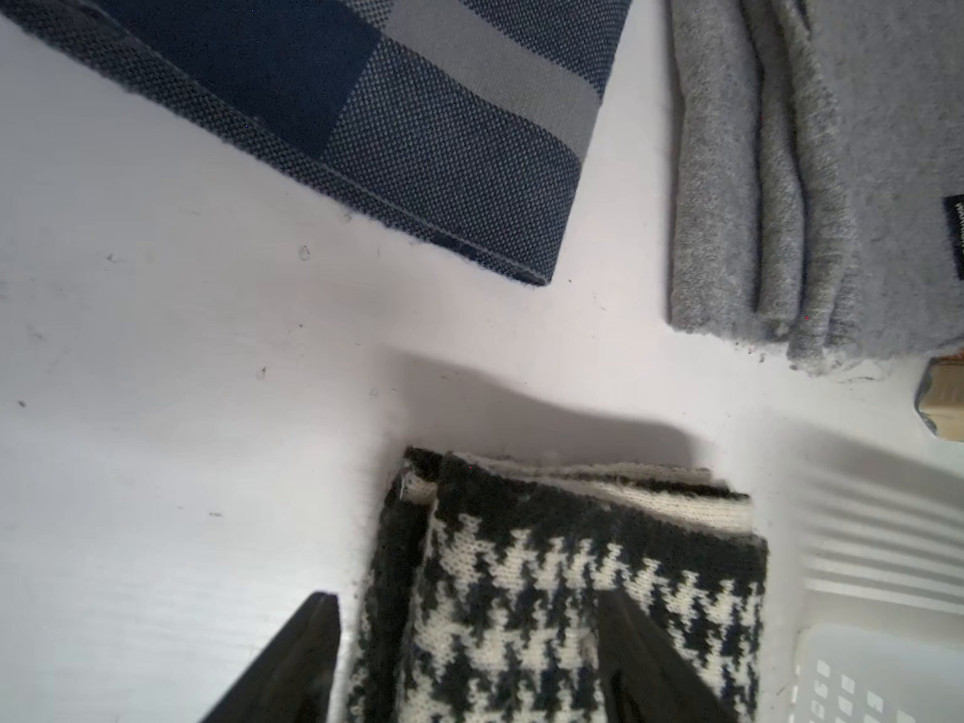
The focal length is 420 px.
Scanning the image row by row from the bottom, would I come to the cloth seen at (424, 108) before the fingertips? no
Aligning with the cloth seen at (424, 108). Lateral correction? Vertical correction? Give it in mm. 19 to the left and 99 up
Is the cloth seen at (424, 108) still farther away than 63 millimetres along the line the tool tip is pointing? yes
